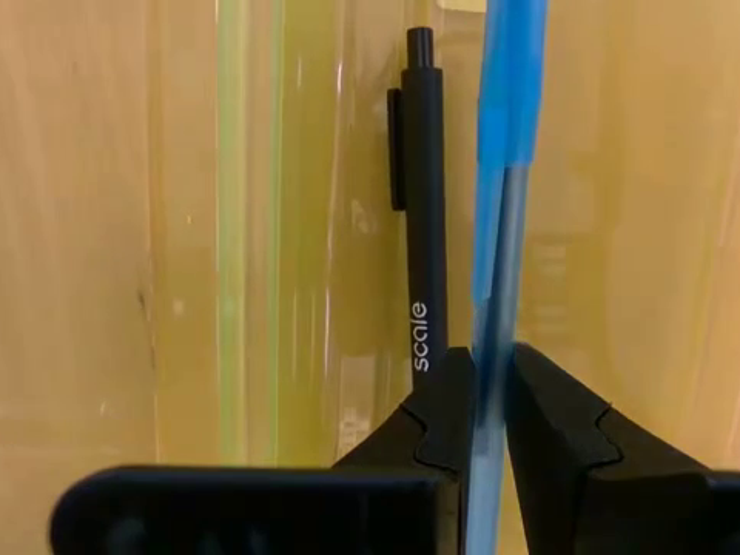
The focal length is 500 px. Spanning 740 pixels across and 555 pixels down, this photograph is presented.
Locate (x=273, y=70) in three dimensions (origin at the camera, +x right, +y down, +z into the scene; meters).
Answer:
(-0.022, -0.047, 0.116)

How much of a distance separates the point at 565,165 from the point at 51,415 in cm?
14.6

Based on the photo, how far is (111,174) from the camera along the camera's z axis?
0.403 ft

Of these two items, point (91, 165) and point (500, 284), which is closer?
point (500, 284)

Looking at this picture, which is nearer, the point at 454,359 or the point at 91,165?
the point at 454,359

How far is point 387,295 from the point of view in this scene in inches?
4.65

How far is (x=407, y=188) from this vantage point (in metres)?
0.11

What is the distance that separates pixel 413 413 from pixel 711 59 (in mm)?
131

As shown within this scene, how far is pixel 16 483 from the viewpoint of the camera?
0.13 m

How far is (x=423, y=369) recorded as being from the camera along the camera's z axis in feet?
0.36

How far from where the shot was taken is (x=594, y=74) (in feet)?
0.41

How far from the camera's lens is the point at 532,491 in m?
0.07

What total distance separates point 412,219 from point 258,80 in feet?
0.16

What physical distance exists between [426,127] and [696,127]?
0.09 m

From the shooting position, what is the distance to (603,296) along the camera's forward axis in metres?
0.14

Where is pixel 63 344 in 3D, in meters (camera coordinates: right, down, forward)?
(-0.074, 0.016, 0.128)

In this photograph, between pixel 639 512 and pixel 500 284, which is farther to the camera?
pixel 500 284
